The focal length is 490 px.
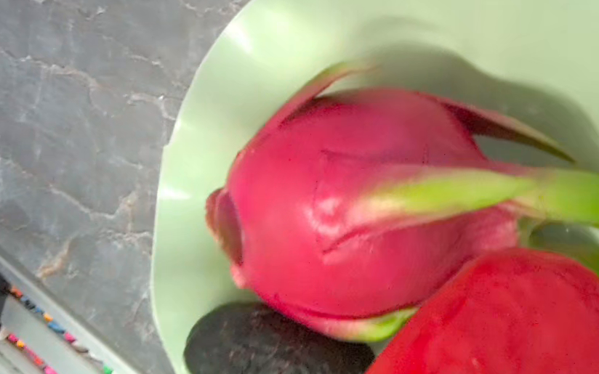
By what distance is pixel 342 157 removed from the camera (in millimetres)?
156

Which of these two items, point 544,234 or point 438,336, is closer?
point 438,336

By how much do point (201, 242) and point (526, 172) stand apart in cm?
14.8

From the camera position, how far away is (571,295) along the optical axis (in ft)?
0.248

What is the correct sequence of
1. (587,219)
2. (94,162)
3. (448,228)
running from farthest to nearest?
(94,162)
(448,228)
(587,219)

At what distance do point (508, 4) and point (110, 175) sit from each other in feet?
0.896

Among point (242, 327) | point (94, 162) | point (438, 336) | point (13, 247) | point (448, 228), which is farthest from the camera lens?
point (13, 247)

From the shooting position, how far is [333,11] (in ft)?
0.633

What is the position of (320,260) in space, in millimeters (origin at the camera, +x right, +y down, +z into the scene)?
(8, 22, 161)

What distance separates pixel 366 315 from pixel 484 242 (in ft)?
0.156

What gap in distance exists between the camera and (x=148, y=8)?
13.00 inches

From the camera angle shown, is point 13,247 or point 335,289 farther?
point 13,247

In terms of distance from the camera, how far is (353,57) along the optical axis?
0.672 ft

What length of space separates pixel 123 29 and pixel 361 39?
0.191 metres

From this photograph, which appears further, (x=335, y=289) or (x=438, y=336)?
(x=335, y=289)

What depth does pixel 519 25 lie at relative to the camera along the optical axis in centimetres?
15.6

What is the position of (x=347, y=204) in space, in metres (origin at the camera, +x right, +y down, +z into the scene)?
(0.015, 0.005, 0.150)

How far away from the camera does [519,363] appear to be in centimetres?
7.0

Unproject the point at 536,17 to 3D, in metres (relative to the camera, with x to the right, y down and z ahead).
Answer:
(0.077, -0.053, 0.148)

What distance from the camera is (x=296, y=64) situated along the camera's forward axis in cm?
21.8

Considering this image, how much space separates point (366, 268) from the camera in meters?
0.157

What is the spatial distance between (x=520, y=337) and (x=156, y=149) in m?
0.286

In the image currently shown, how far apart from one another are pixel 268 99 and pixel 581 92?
133 mm
